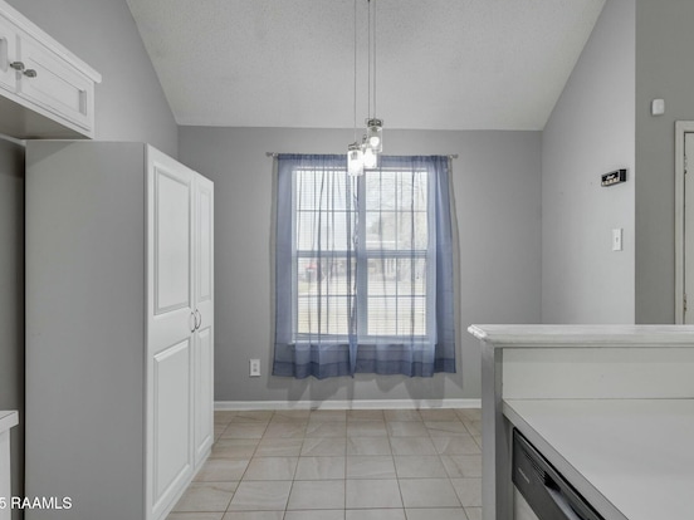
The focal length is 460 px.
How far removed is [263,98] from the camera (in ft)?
11.5

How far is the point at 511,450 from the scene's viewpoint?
1.28 meters

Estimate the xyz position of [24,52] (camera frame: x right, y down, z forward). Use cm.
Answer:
(-103, -67, 150)

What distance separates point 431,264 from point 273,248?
1288mm

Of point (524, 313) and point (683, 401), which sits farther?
point (524, 313)

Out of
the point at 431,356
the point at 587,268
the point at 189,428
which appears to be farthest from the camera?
the point at 431,356

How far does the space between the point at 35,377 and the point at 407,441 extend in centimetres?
220

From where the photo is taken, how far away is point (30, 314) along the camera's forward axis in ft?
6.34

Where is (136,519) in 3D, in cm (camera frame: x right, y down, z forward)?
(-89, 109, 196)

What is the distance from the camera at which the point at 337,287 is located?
145 inches

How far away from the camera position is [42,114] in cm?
164

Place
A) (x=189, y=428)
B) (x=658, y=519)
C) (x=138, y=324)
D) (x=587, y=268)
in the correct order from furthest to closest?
(x=587, y=268), (x=189, y=428), (x=138, y=324), (x=658, y=519)

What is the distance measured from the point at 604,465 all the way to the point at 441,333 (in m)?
2.82

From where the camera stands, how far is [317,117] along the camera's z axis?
143 inches

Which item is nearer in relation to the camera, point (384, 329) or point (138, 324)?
point (138, 324)

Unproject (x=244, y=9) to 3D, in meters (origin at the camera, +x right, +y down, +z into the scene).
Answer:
(-0.63, -1.55, 2.86)

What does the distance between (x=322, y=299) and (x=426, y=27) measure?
2091 millimetres

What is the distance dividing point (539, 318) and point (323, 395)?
190 cm

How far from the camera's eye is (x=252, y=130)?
374 cm

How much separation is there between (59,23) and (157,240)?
1140 millimetres

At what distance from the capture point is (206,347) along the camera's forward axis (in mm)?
2794

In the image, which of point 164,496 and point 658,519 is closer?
point 658,519

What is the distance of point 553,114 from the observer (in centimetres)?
353
